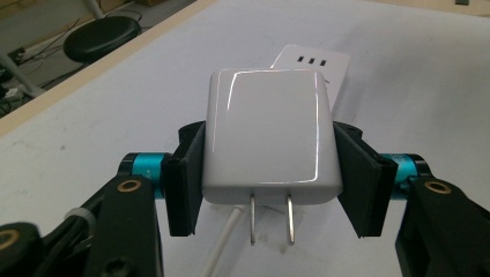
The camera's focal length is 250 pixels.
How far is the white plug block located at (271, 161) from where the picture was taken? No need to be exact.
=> 4 inches.
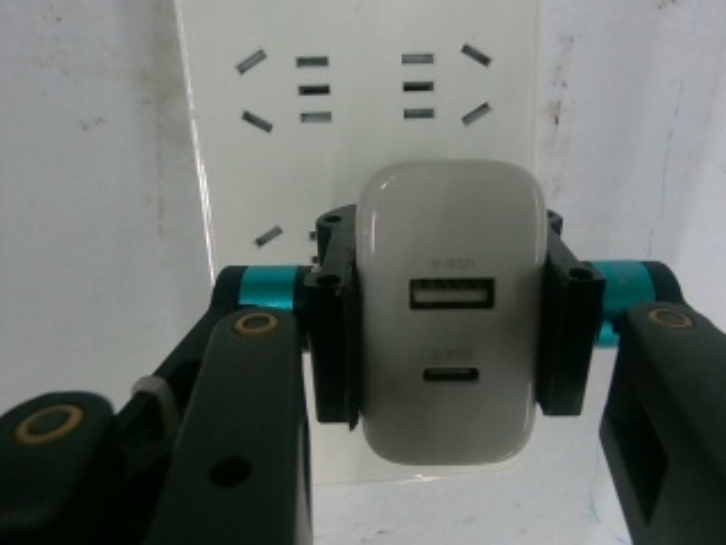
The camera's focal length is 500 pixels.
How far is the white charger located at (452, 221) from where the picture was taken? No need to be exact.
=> 3 inches.
